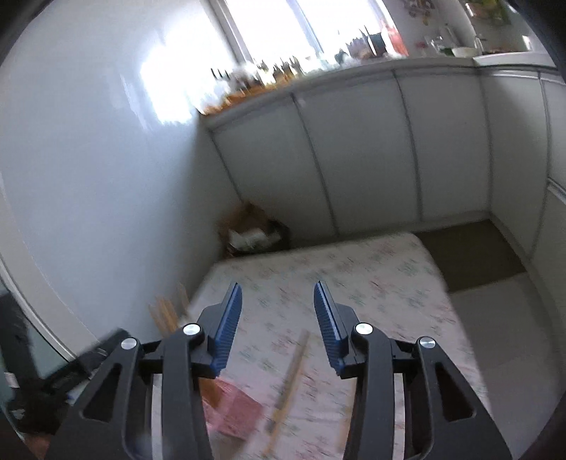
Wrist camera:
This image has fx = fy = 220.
Can you tell how far pixel <438, 252> is from the camera? No need to be exact.
=> 745 millimeters
Measure pixel <348, 166> to pixel <325, 268>, straight line. No need to be exact.
=> 497 millimeters
Say which is nearer to the lens: pixel <194, 197> or pixel <436, 291>.
=> Pixel <436, 291>
